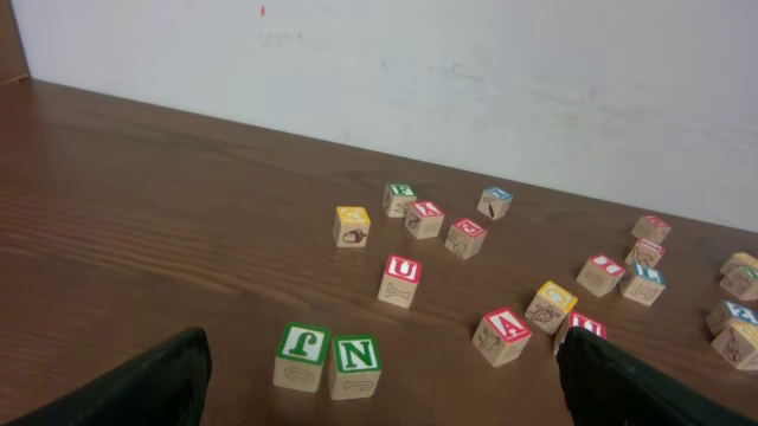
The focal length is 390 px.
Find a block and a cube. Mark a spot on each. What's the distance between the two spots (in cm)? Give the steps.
Block: pixel (301, 355), depth: about 24.2 cm
Cube: pixel (353, 360), depth: about 24.7 cm
Difference across the image: about 3.3 cm
Depth difference = 24.7 - 24.2 = 0.5 cm
Total distance = sqrt(difference across the image^2 + depth difference^2) = sqrt(3.3^2 + 0.5^2) = 3.3 cm
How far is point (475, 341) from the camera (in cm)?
31.4
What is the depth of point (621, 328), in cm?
37.1
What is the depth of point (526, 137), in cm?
58.2
